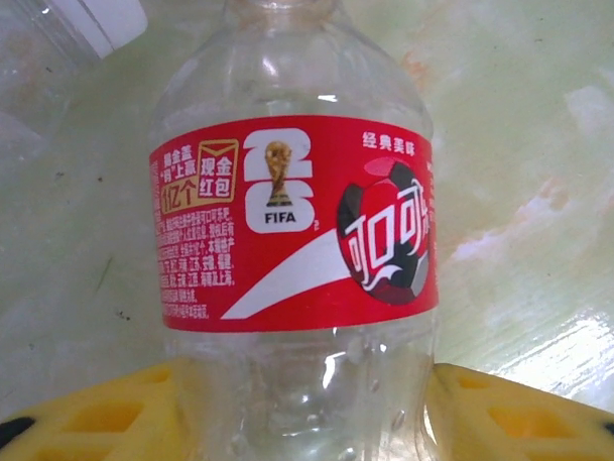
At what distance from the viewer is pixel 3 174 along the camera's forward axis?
4.72 inches

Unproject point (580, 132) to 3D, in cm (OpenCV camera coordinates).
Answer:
(8.7, -3.1, 12.4)

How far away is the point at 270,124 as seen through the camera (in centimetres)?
6.5

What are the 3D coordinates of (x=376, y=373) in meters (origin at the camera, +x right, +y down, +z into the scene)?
(0.012, 0.025, 0.070)

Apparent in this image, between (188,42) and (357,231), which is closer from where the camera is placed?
(357,231)

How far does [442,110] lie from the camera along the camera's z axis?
0.124m

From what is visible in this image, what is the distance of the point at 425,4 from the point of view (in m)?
0.127

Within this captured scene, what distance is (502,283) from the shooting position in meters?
0.120

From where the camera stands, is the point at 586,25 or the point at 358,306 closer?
the point at 358,306

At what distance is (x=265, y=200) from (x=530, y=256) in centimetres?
9.6

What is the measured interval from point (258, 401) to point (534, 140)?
0.113 m

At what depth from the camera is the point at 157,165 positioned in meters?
0.077

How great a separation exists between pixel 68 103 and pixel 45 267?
0.169 feet

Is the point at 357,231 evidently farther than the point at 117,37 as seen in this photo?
No

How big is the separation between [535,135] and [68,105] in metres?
0.148

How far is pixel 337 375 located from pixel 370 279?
17 millimetres

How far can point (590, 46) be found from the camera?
126 mm

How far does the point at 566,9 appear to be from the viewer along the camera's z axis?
12.6 centimetres

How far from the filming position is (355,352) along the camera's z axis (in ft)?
0.221

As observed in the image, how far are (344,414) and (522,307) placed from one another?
0.078m

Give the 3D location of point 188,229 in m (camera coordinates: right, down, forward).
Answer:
(-0.021, 0.000, 0.069)
